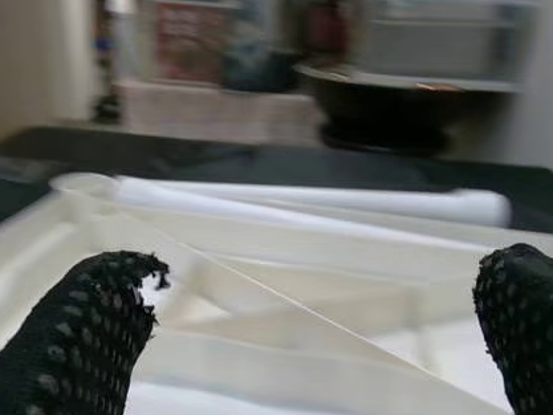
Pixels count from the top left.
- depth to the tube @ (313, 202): 54 centimeters
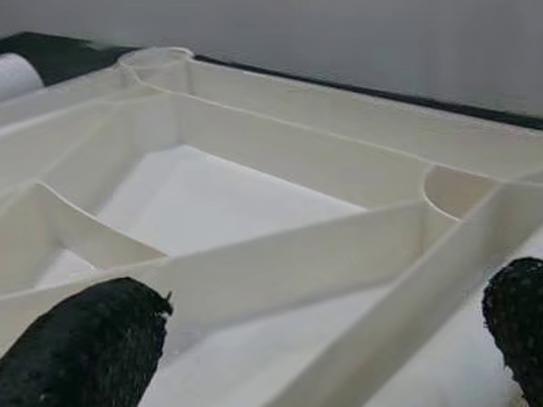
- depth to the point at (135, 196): 29 centimeters
